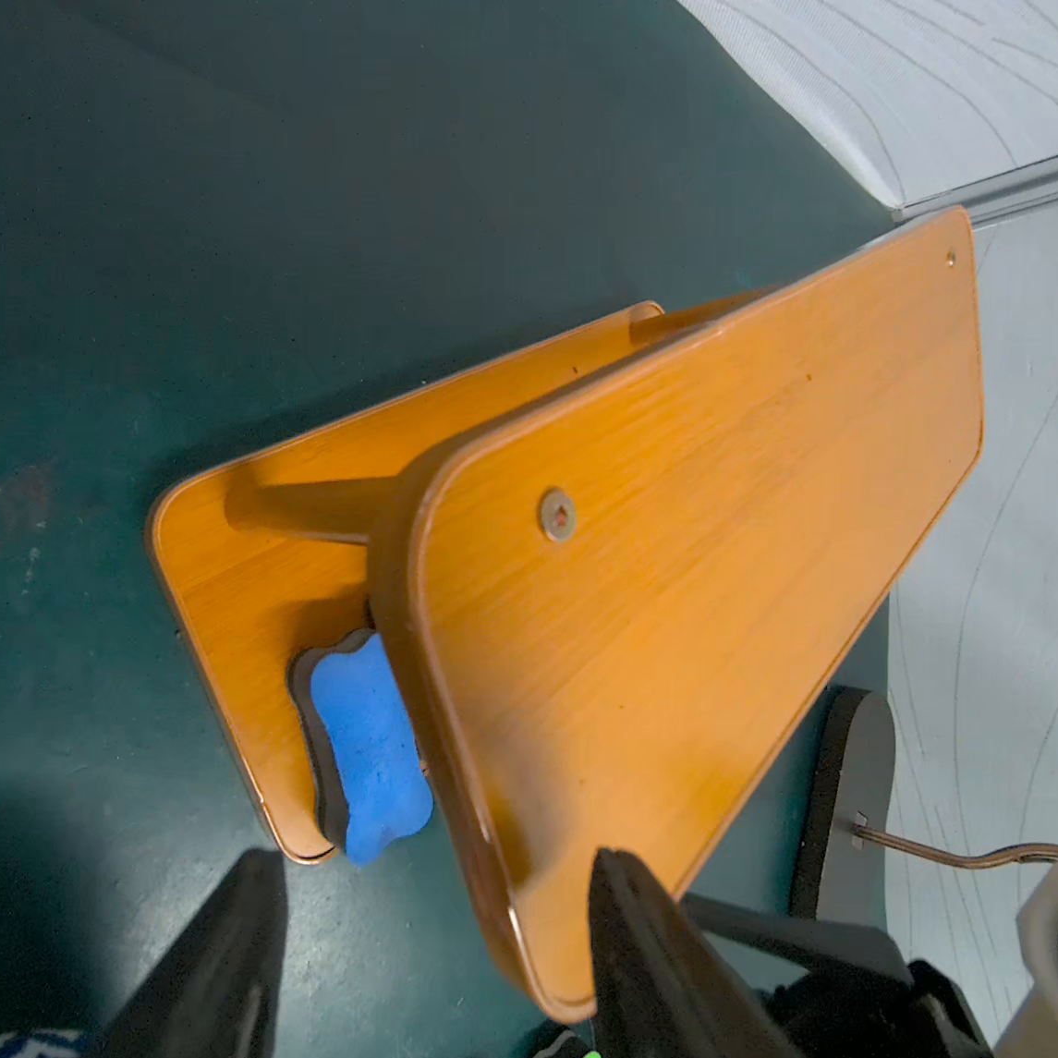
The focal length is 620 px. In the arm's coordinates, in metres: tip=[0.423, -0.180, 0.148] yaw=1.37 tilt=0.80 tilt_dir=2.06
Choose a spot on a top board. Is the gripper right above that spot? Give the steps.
Top board: at (714, 577)
Where the gripper would land: (182, 709)
Gap right in the image ~ 0.072 m
Gap up in the image ~ 0.042 m
Image right, in the arm's axes = (cos(yaw), sin(yaw)) = (cos(1.37), sin(1.37)) = (0.199, 0.980)
Image up, in the arm's axes = (-sin(yaw), cos(yaw)) = (-0.980, 0.199)
Move = gap right * image right + gap up * image up = 0.072 * (0.199, 0.980) + 0.042 * (-0.980, 0.199) = (-0.027, 0.079) m
New position = tip + move = (0.423, -0.180) + (-0.027, 0.079) = (0.396, -0.101) m
Length of the move = sqrt((-0.027)**2 + 0.079**2) = 0.083 m
Lined up (within 0.02 m)? 0.083 >= 0.02, so no
